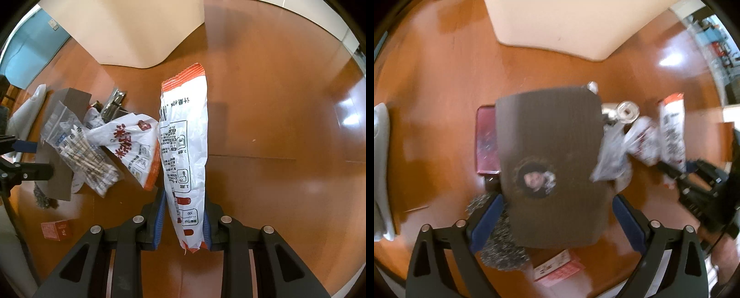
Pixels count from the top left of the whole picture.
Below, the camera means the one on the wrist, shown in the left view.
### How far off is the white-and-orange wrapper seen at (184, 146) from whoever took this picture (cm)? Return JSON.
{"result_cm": 9.1}

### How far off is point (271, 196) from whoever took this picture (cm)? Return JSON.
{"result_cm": 13.7}

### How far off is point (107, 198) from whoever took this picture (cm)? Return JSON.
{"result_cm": 16.7}

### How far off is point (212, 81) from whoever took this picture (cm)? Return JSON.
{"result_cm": 17.0}

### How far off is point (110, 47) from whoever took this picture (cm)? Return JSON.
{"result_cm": 15.5}

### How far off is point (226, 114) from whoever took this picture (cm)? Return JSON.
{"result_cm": 16.0}

